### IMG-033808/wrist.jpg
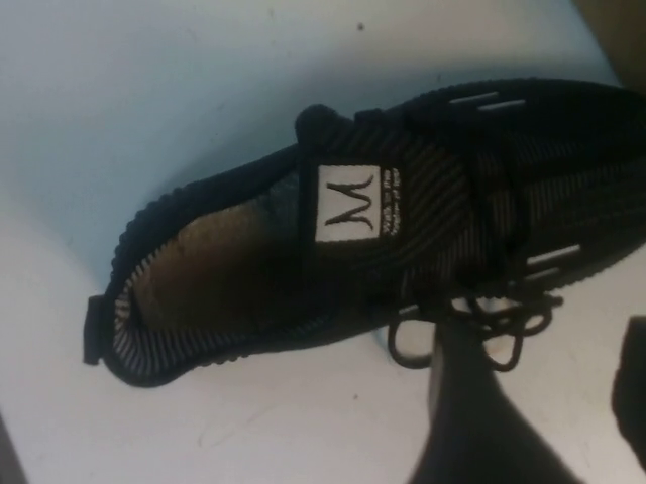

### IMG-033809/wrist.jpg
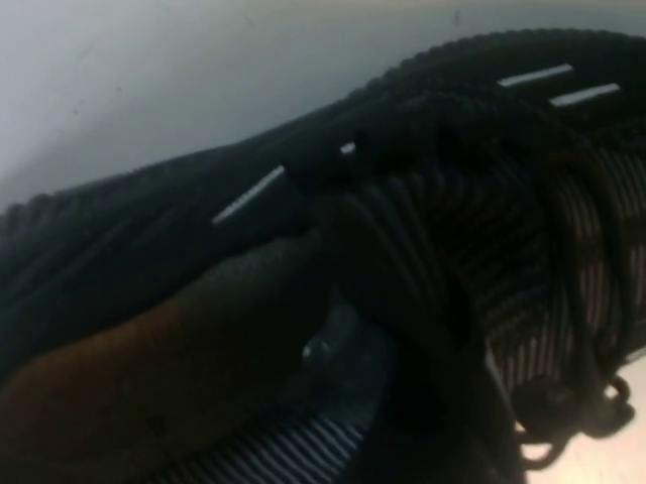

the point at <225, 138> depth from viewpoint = 18 cm
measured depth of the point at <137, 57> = 18 cm
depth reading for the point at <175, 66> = 18 cm
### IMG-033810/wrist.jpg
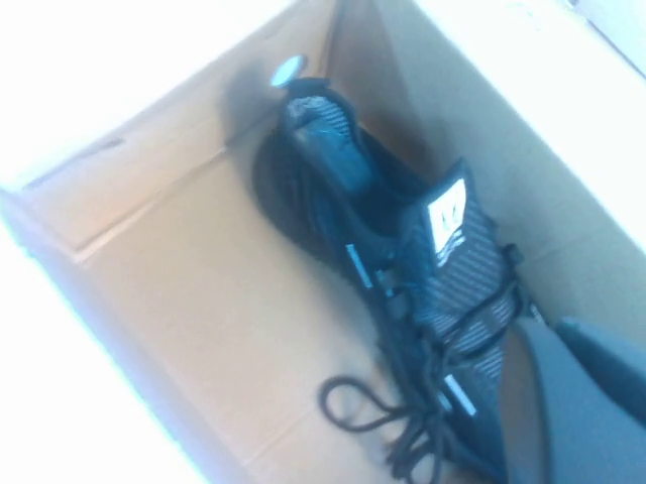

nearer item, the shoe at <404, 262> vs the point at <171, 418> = The shoe at <404, 262>
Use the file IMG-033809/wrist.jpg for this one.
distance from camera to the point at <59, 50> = 17 cm
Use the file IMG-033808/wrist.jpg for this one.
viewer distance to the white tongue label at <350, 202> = 22 cm
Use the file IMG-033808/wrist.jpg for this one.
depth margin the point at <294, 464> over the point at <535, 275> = 4 cm
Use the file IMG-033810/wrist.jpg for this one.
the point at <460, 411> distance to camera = 32 cm
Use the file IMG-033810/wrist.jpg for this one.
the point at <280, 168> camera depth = 35 cm
